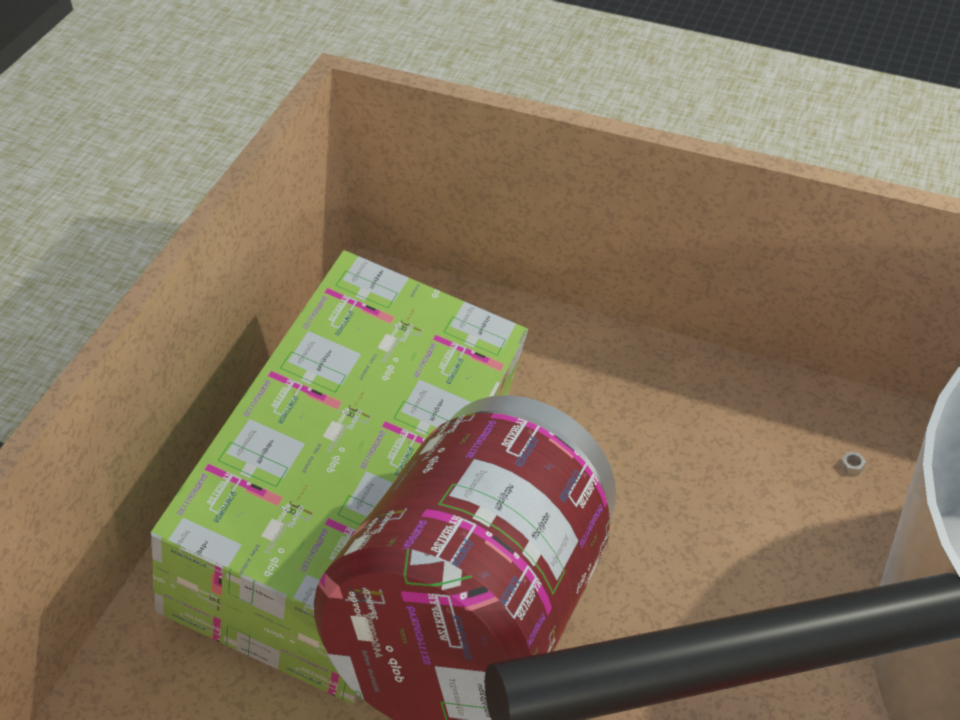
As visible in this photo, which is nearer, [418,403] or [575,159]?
[418,403]

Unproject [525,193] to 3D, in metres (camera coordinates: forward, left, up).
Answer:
(0.669, -0.022, 0.081)

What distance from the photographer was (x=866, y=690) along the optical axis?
22.05 inches

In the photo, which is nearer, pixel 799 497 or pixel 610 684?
pixel 610 684

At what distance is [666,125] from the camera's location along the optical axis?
0.817 metres

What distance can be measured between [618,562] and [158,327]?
0.223m

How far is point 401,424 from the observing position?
0.571 m

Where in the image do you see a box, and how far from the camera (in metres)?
(319, 457), 0.555 metres

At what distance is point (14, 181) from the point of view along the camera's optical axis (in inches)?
31.29

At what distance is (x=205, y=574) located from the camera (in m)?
0.528

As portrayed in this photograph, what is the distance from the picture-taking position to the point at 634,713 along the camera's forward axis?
55.5 centimetres

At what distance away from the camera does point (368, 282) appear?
2.020 ft

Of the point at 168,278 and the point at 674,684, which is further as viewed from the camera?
the point at 168,278

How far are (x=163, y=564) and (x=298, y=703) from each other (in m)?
0.083

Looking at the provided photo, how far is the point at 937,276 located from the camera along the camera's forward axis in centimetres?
60.8

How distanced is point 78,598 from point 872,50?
5.456 feet

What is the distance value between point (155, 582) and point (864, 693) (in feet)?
0.956

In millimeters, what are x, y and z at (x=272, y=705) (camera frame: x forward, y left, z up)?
(561, 85, -142)
